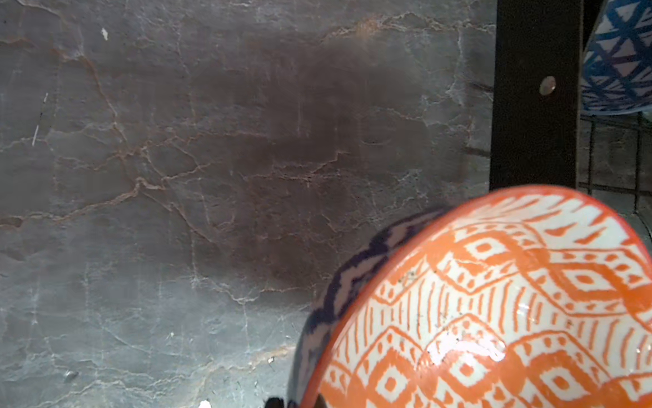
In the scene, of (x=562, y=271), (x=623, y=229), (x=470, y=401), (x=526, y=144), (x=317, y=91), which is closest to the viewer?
(x=623, y=229)

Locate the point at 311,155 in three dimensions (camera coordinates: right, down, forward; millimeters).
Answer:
(-9, -25, 209)

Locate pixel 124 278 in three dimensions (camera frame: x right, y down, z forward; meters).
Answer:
(-0.099, 0.034, 0.176)

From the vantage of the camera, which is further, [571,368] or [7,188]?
[7,188]

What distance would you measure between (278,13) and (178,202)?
0.112 meters

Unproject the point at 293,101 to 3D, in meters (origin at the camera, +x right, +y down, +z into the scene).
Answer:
(-0.019, -0.053, 0.207)

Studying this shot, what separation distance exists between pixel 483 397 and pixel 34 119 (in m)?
0.225

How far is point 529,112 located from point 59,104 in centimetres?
22.8

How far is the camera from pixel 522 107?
0.195m

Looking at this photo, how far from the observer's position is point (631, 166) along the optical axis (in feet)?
0.820

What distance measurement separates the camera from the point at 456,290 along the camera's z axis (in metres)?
0.141

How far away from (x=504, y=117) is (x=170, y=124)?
174 millimetres

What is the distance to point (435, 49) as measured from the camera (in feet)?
0.776

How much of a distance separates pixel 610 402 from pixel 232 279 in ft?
0.505

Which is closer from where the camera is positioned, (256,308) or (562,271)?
(562,271)

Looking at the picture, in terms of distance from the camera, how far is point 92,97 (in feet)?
0.579

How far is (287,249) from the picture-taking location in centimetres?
20.1

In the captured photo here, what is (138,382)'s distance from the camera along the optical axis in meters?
0.175

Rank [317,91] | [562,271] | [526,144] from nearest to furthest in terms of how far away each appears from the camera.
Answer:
[562,271]
[526,144]
[317,91]

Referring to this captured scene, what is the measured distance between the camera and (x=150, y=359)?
0.178 metres

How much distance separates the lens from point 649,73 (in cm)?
22.4

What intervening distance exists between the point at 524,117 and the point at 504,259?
92mm

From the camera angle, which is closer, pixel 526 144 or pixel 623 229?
pixel 623 229
